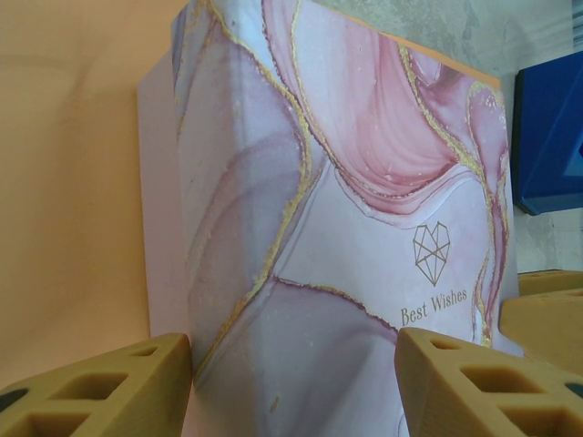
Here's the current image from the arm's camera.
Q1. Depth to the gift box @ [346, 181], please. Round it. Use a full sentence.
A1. The scene depth at the gift box @ [346, 181] is 4 in.

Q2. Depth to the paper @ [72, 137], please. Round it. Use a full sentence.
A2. The scene depth at the paper @ [72, 137] is 4 in.

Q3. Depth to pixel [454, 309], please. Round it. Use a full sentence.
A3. The scene depth at pixel [454, 309] is 5 in.

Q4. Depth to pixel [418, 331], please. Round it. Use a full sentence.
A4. The scene depth at pixel [418, 331] is 3 in.

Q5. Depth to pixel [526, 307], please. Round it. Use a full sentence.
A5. The scene depth at pixel [526, 307] is 6 in.

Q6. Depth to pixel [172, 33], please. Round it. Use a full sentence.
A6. The scene depth at pixel [172, 33] is 4 in.

